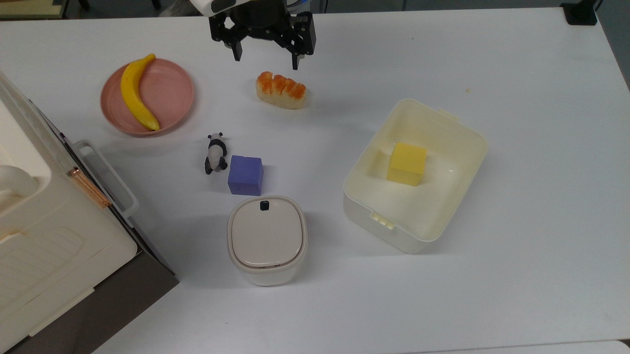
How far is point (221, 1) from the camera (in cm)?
50.1
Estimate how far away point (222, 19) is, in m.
0.616
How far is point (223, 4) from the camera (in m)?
0.506
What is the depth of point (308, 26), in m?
0.606
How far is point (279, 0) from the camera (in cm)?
55.4
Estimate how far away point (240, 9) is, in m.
0.550
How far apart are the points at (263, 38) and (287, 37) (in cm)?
3.5
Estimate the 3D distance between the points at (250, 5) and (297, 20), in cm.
8.1
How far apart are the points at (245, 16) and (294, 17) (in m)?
0.074
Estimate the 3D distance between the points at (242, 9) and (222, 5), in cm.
4.7
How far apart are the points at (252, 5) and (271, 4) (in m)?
0.024
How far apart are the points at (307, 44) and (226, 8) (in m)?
0.121
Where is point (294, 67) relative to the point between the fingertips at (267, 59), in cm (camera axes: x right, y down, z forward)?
4.3, 1.5, -1.2
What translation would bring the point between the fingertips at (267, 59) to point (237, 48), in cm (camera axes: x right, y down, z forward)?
-4.3, -1.2, -1.8
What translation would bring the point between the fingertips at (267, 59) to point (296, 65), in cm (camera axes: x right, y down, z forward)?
4.7, 1.4, -1.6
